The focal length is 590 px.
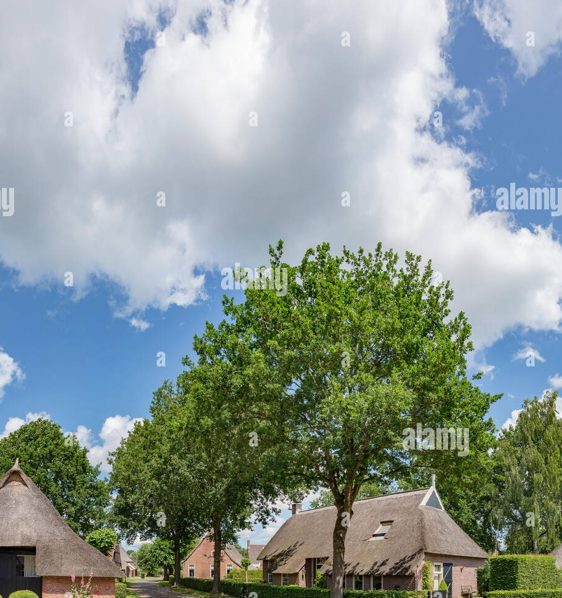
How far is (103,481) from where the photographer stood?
56070mm

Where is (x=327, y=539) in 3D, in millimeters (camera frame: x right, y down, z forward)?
(3694, 19391, 47607)

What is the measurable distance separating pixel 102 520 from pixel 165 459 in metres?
11.3

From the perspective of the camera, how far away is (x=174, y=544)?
63.8 meters

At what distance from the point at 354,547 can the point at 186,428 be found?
19.1 meters

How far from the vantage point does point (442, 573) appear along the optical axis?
41040mm

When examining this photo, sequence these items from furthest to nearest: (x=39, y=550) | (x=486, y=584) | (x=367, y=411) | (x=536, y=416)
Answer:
(x=536, y=416) > (x=486, y=584) > (x=39, y=550) > (x=367, y=411)

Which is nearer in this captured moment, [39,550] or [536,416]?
[39,550]

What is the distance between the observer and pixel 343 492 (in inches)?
1291

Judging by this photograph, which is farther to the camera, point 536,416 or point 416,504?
point 536,416

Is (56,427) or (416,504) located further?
(56,427)

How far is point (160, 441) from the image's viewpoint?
53089 mm

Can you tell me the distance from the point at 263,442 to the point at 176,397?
29485 millimetres

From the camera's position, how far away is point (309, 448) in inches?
1170

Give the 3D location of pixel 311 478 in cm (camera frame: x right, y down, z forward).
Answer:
(170, 1005, 3307)

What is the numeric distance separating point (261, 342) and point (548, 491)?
34692mm

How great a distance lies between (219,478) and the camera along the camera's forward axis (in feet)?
151

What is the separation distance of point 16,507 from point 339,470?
19.6 meters

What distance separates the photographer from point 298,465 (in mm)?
31644

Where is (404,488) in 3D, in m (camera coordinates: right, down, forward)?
(15.30, 23.61, 73.88)

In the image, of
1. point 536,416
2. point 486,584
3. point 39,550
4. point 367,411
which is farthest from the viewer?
point 536,416

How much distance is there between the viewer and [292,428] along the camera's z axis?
29244mm

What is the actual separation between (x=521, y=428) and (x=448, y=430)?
29.9 metres
